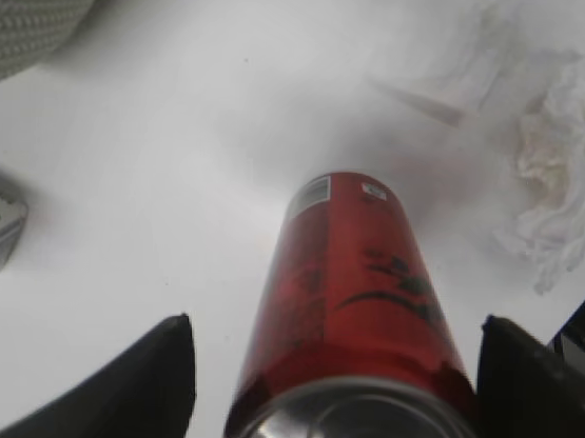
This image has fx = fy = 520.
Is the gap between the fingertips and the cola can at (350, 310) smaller than 3 cm? (Y/N)
Answer: Y.
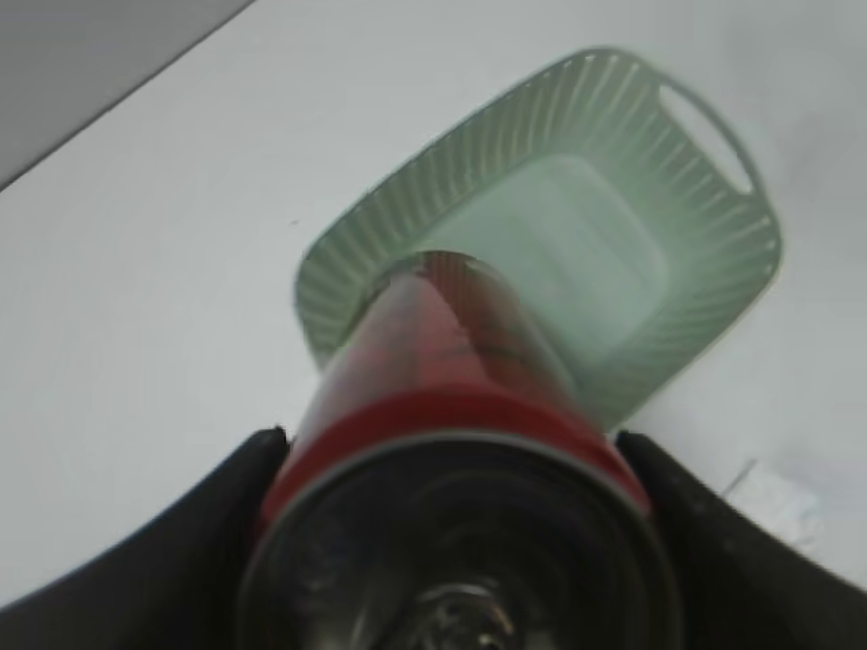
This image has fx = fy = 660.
Is the gap between the fingertips and the pale green basket at (705, 190) smaller than 64 cm? (Y/N)
Answer: Y.
